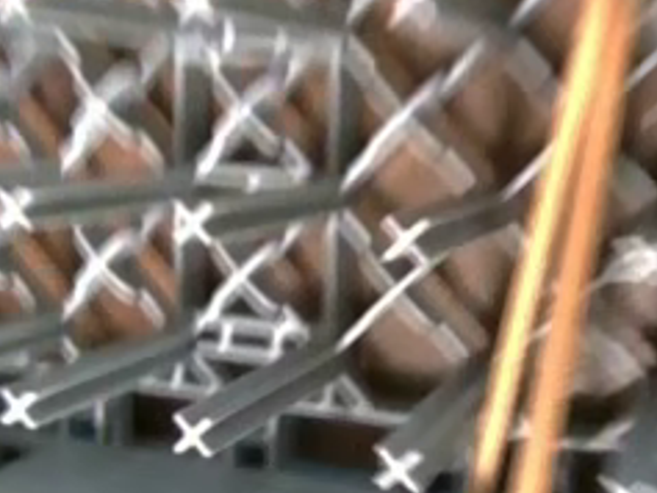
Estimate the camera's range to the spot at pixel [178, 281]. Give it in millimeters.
311
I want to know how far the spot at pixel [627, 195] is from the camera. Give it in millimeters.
252
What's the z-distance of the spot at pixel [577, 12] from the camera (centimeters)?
25.4
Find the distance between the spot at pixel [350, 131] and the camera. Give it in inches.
11.1
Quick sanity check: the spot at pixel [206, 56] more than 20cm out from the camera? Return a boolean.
true
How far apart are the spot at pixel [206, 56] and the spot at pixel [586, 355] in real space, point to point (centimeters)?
15.4
